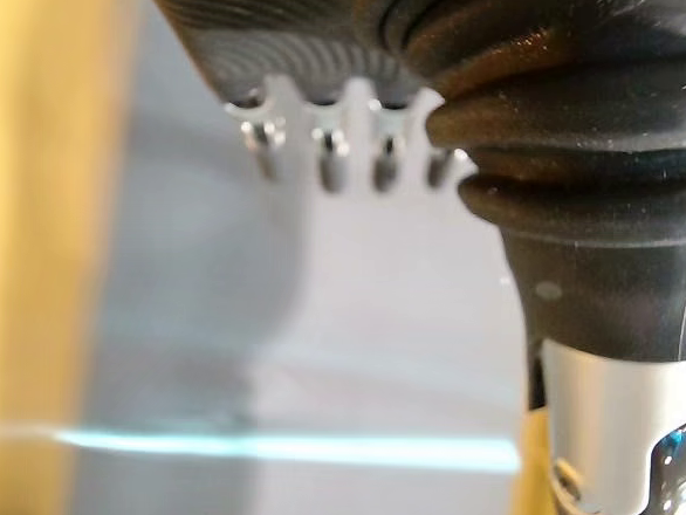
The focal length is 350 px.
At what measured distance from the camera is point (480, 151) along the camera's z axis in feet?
0.220

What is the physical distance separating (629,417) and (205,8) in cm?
11.7

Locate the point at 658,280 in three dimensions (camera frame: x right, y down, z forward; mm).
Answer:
(52, 4, 58)

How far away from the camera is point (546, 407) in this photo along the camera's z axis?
0.083 meters

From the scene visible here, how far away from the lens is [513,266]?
0.251 ft

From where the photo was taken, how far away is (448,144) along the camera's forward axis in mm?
70

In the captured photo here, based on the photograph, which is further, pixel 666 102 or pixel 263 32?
pixel 263 32

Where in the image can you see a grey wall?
(368, 321)

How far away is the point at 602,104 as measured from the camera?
4.6cm

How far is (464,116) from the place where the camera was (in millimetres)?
62

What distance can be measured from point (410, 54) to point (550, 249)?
0.044 meters

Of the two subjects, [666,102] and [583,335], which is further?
[583,335]

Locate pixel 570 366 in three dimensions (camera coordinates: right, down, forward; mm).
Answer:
(48, 23, 75)

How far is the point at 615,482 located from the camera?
71mm

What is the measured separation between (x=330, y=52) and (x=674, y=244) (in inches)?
2.94

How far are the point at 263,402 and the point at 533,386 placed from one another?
669 millimetres

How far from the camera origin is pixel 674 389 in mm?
65
